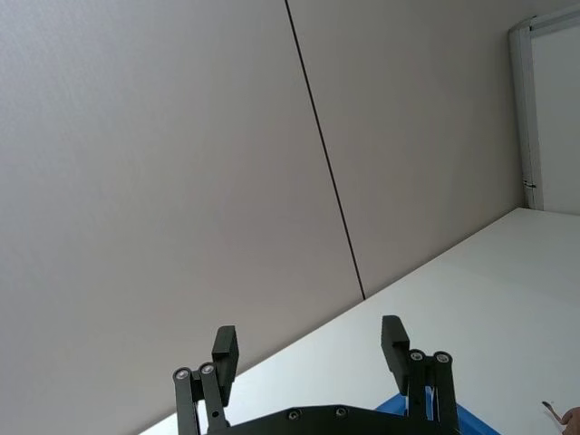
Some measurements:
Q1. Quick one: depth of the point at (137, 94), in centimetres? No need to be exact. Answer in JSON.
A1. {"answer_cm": 42}

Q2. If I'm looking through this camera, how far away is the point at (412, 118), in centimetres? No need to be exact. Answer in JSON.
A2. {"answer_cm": 60}

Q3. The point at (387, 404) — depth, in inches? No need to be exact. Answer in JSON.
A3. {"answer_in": 12}

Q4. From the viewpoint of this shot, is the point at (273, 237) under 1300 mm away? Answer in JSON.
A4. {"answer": true}

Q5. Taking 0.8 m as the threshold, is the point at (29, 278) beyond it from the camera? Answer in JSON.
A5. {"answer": false}

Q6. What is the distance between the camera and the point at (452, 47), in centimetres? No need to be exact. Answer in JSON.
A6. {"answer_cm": 61}

